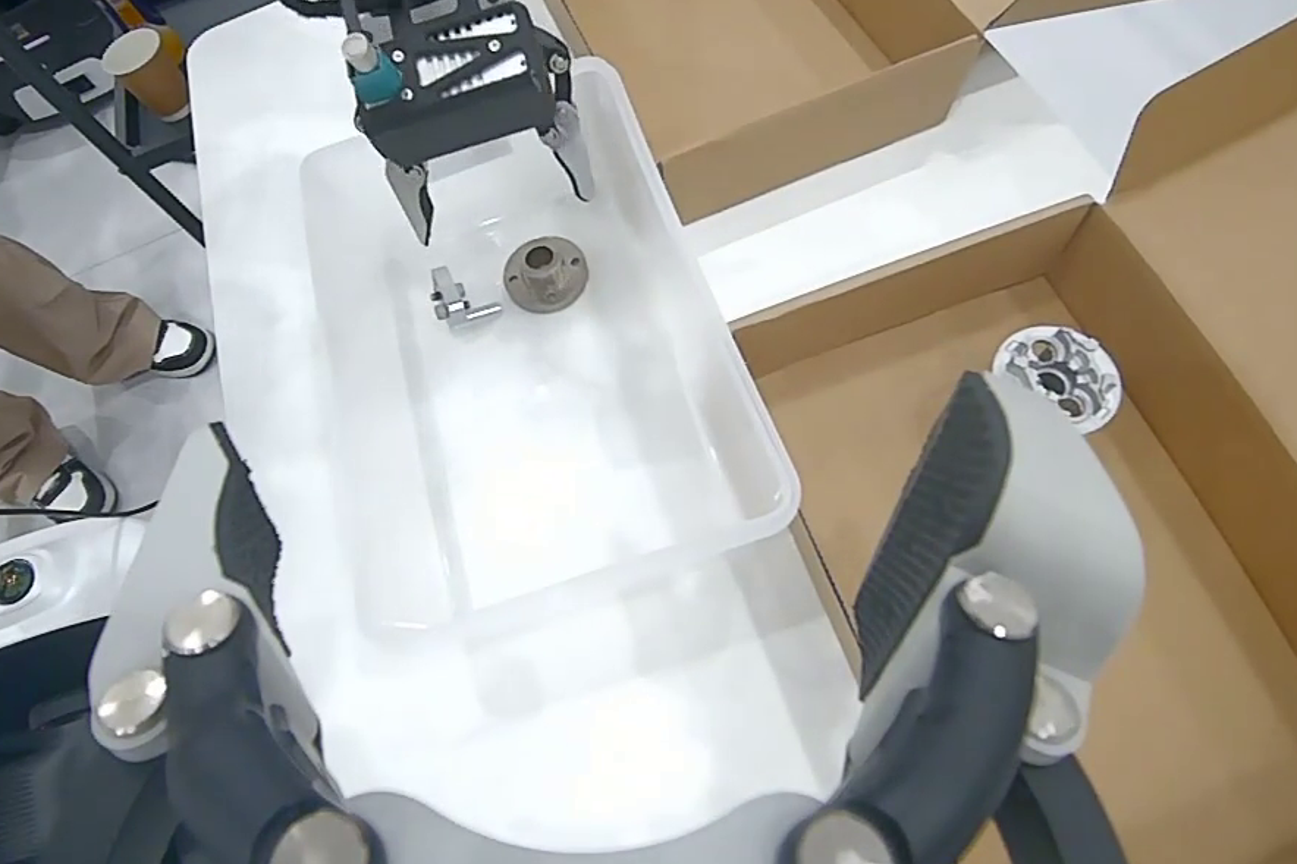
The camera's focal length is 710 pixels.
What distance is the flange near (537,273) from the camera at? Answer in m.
0.460 meters

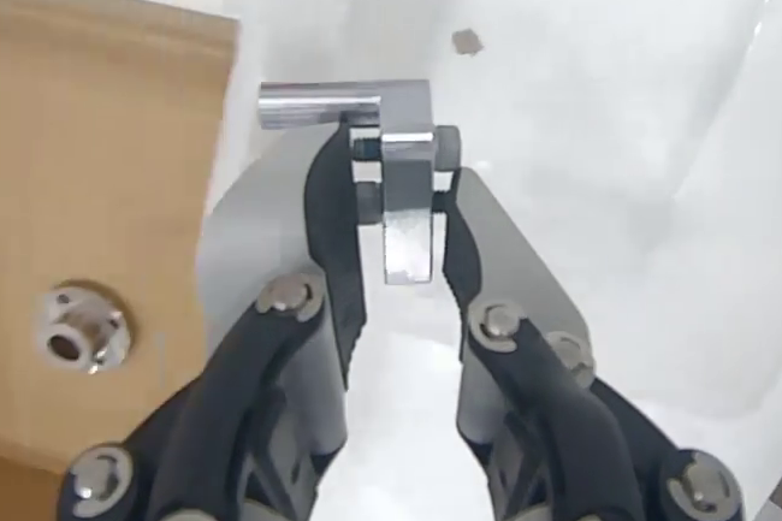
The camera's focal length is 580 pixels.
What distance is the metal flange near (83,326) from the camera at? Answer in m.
0.315 meters

